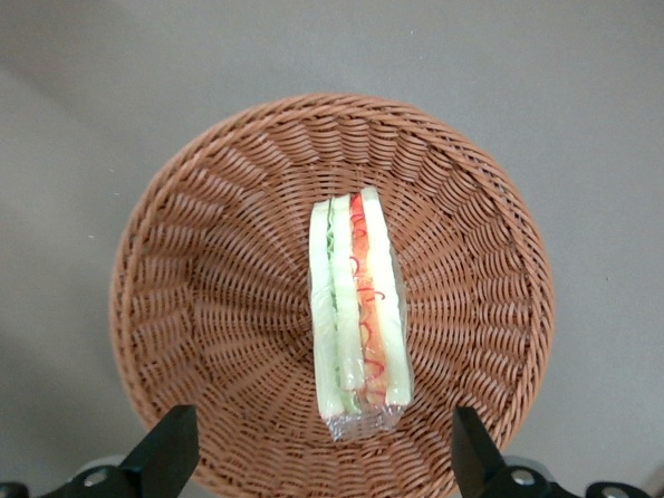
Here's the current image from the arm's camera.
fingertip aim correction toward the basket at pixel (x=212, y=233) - 10 cm left; 5 cm up
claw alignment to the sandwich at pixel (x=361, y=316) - 1 cm right; 2 cm up
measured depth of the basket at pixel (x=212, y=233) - 32 cm
